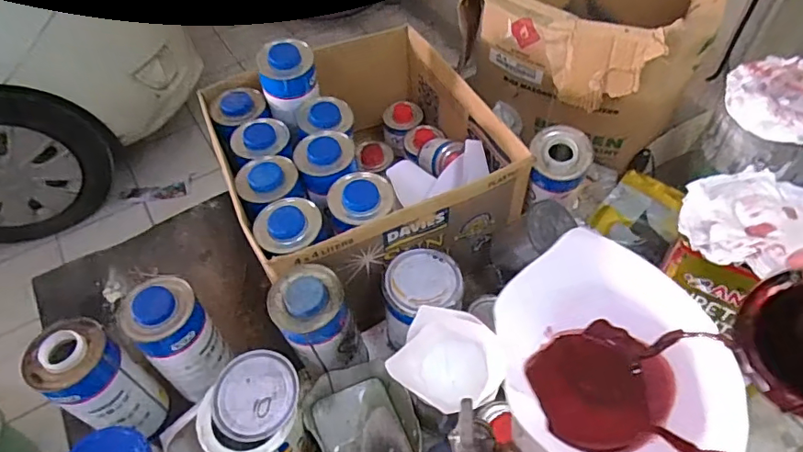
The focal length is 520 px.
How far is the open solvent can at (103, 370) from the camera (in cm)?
62.0
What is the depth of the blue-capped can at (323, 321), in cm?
64.8
